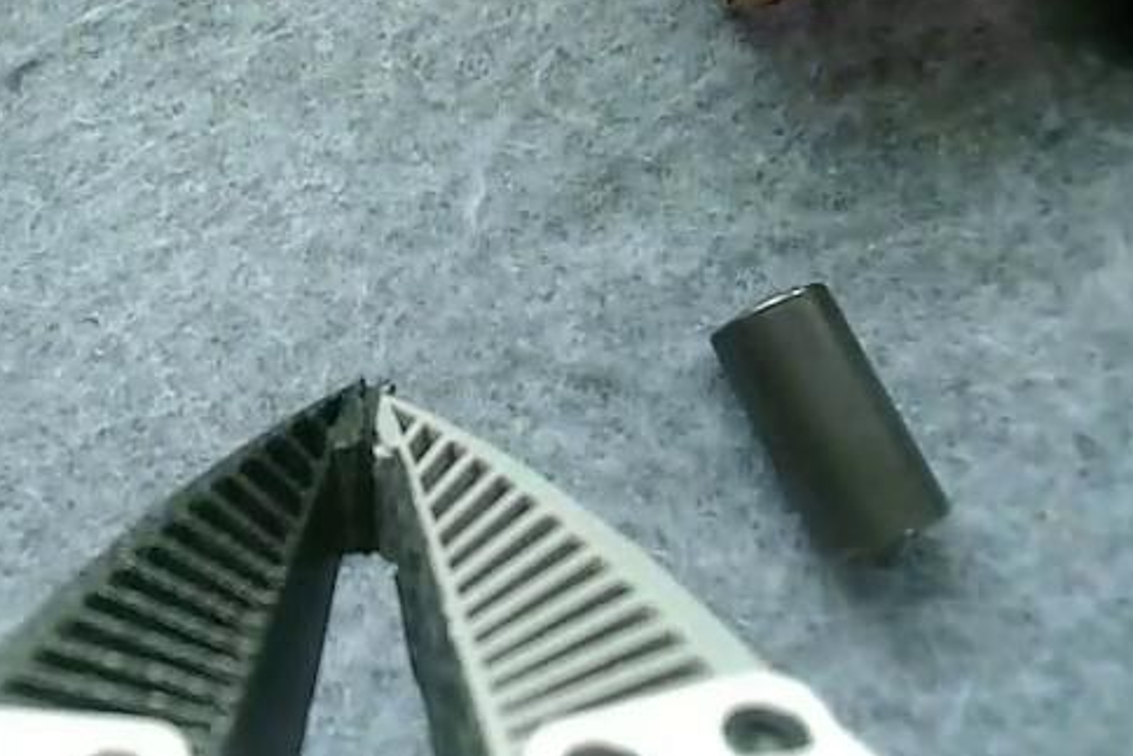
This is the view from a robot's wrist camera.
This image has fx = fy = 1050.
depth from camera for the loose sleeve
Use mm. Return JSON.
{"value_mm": 137}
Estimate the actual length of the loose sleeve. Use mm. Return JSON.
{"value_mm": 34}
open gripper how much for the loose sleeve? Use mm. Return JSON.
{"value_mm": 17}
